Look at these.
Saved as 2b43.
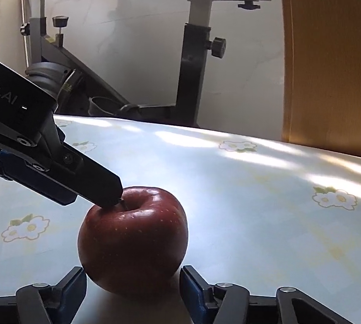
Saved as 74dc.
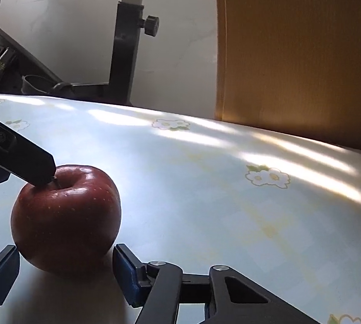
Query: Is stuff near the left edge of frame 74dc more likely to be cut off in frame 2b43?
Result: No.
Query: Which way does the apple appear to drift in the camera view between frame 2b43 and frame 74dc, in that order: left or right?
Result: Left.
